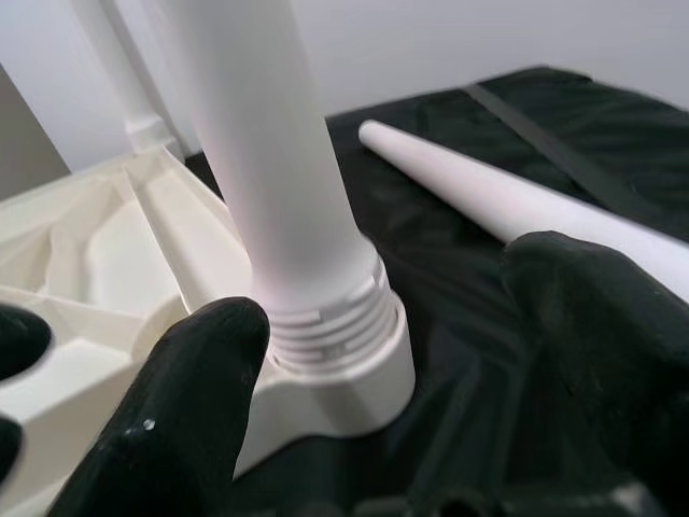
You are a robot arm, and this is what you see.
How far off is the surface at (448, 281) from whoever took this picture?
~0.232 meters
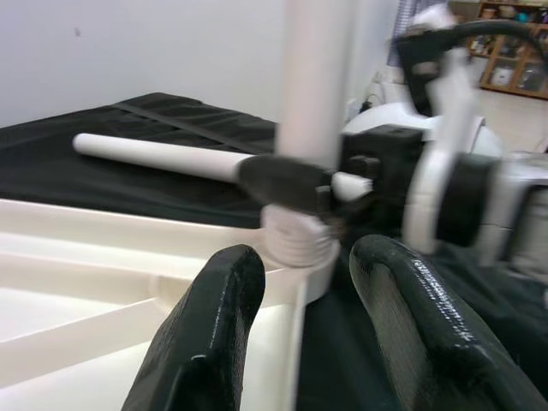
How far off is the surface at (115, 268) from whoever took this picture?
~0.203 meters
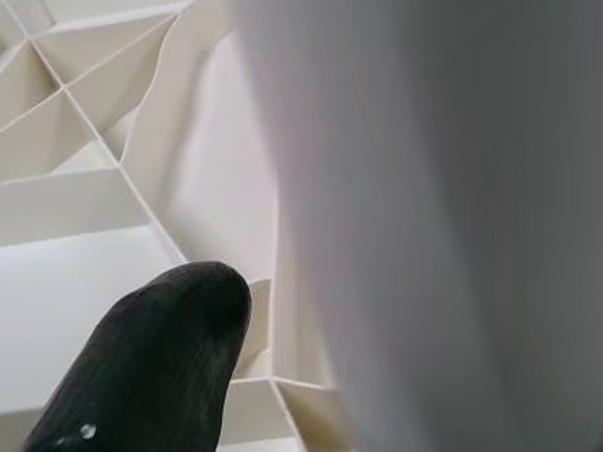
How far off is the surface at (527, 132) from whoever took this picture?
~0.063 meters
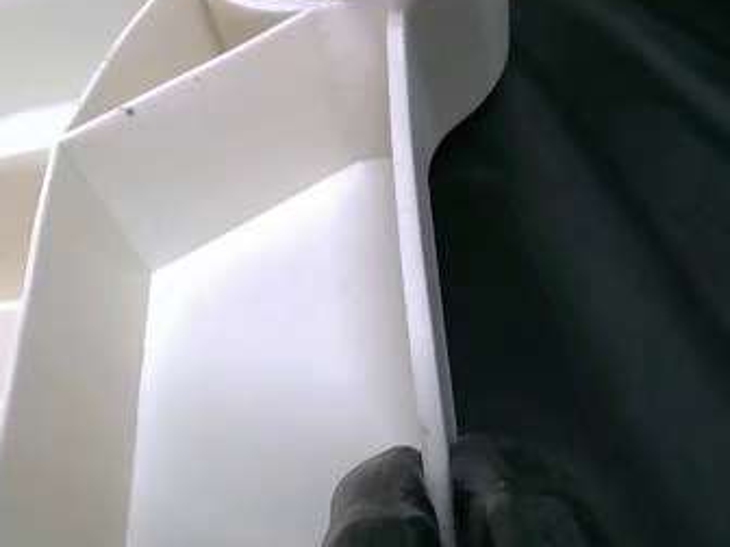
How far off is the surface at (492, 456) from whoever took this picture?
~0.083 meters
